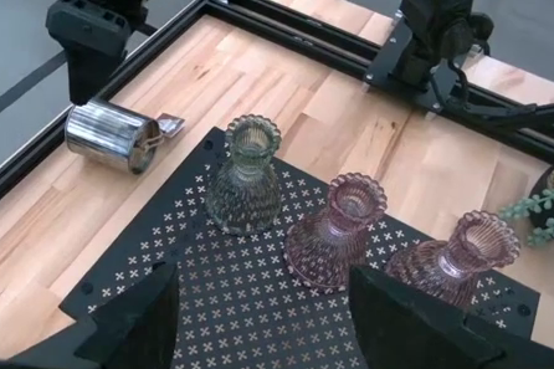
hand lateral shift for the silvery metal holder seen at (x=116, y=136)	Left by 14.8 cm.
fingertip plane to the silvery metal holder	38.4 cm.
